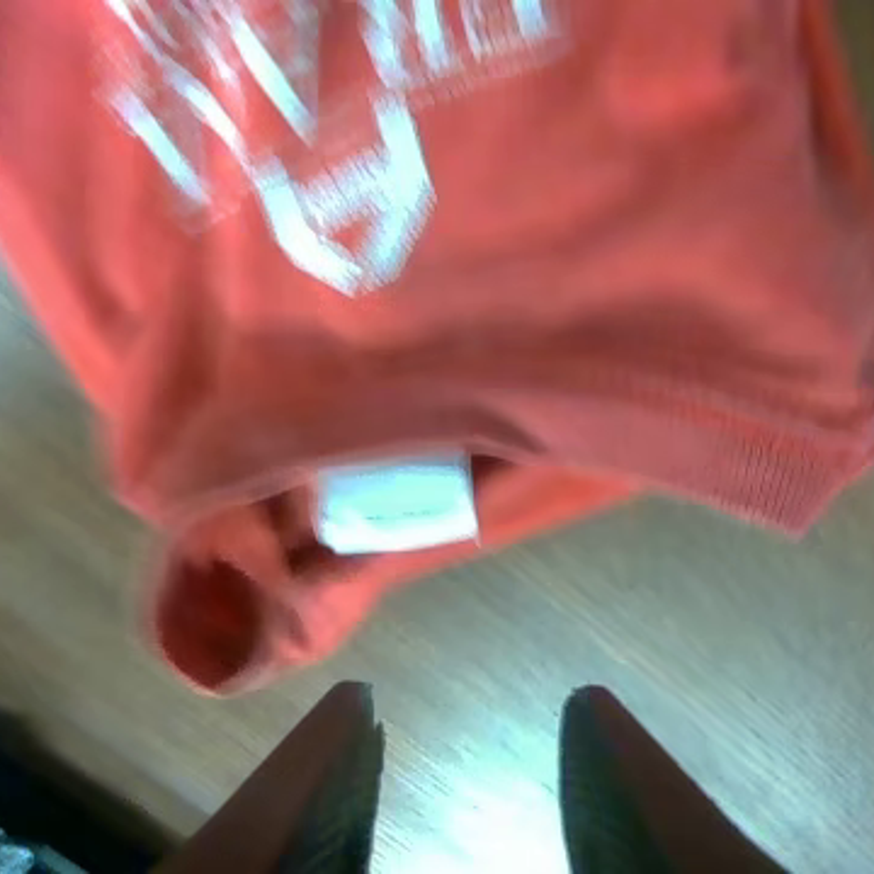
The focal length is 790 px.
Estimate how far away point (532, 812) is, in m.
0.246
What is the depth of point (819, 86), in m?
0.157
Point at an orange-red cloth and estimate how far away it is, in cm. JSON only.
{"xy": [394, 229], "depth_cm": 16.0}
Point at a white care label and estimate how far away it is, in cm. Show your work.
Location: (394, 506)
Edges: (317, 514), (472, 497)
Size in the image = sqrt((472 - 317)^2 + (514 - 497)^2) = 156 px
Physical size: about 3.4 cm
Depth = focal length * physical size / size in the image = 790 * 3.4 / 156 = 17.2 cm
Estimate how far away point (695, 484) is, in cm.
14.9
